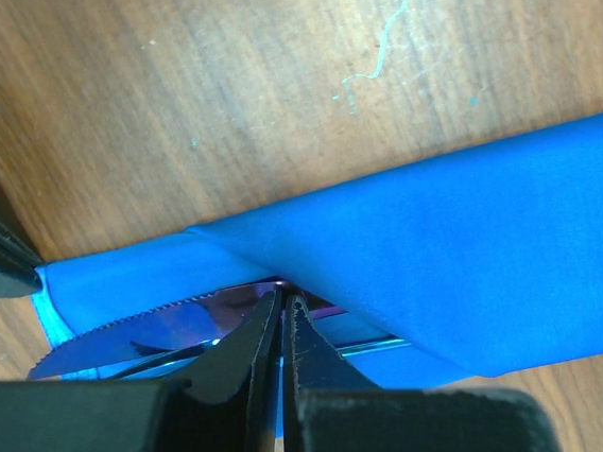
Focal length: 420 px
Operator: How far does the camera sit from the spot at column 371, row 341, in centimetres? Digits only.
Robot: 15.8
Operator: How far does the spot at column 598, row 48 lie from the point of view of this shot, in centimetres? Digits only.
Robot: 13.9
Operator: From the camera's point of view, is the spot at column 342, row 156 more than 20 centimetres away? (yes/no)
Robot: no
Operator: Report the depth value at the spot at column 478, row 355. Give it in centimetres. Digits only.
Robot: 14.7
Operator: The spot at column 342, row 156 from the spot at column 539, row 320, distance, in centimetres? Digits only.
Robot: 9.1
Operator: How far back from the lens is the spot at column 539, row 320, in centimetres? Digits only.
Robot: 14.2
